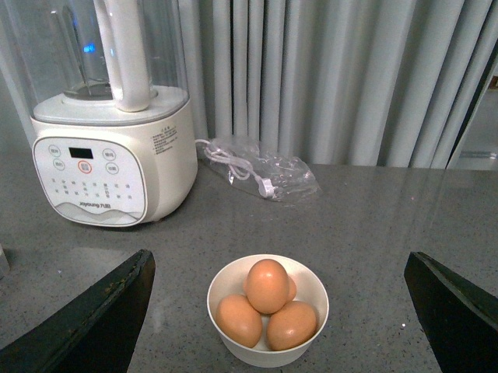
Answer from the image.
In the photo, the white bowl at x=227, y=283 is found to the left of the gripper.
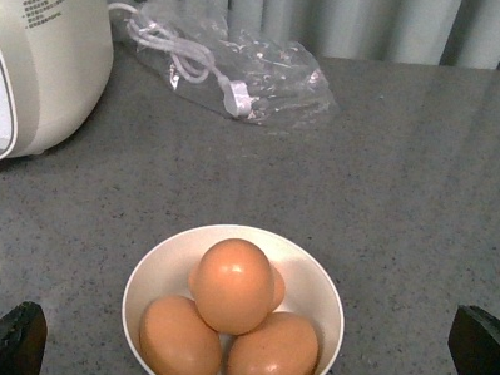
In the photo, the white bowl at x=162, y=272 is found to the left of the gripper.
